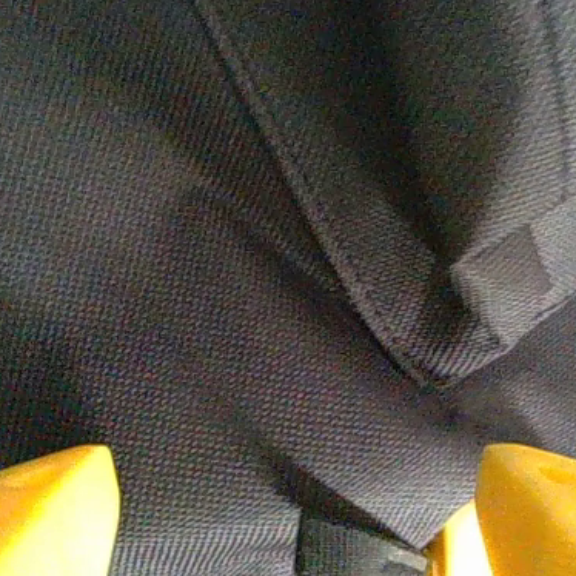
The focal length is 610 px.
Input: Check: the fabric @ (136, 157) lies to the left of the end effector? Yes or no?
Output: Yes.
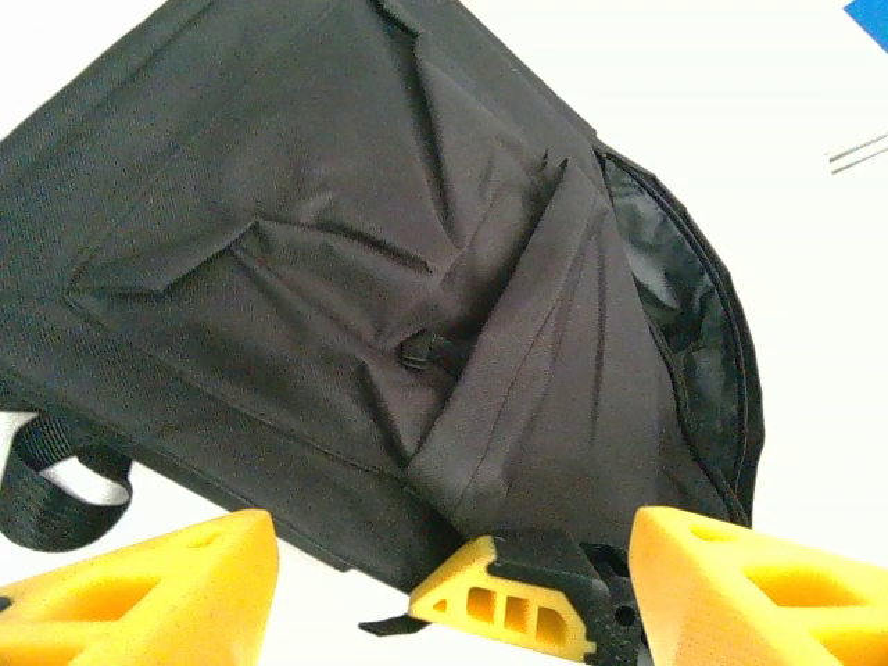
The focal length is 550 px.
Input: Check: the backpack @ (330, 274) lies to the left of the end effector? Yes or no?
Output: Yes.
